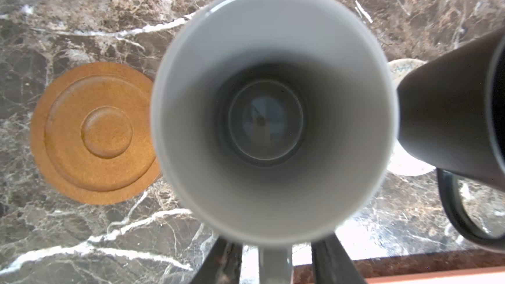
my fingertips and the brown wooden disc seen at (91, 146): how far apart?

I'd put it at 0.169 m.

